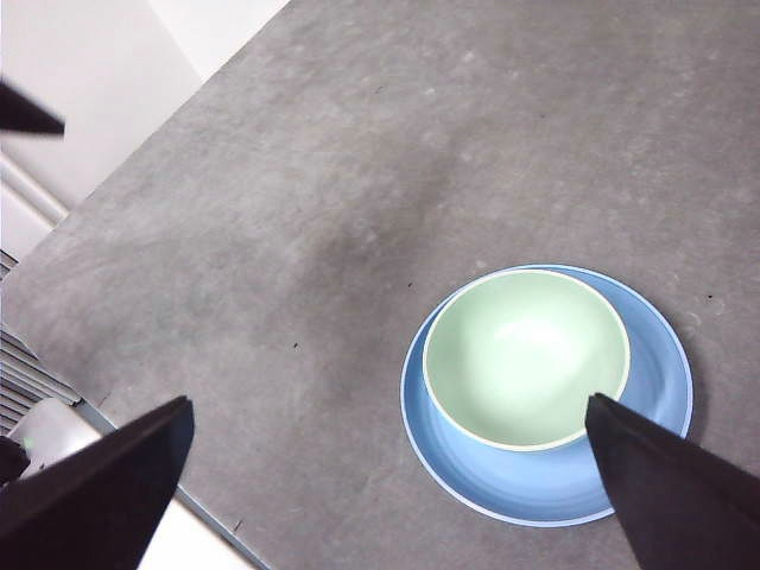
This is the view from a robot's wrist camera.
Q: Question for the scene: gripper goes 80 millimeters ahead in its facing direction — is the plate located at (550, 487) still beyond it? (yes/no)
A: Yes.
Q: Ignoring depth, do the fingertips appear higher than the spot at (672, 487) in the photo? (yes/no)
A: Yes.
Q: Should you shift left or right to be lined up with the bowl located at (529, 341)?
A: The lateral correction needed for the bowl located at (529, 341) is to the right.
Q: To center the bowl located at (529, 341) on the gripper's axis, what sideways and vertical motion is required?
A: To center the bowl located at (529, 341) on the tool axis, the gripper moves 11.0 centimeters to the right and 12.4 centimeters down.
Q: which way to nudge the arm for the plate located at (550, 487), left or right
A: Horizontally, the plate located at (550, 487) is offset from the gripper to the right.
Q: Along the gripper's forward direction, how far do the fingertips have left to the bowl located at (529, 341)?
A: Depth-wise, along the approach, the bowl located at (529, 341) lies in front of the fingers by 27.3 centimeters.
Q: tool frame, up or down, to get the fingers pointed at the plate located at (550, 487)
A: In the gripper's own frame, the vertical direction toward the plate located at (550, 487) is down.
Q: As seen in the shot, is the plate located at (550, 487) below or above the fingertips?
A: The plate located at (550, 487) appears below the fingertips in the shot.
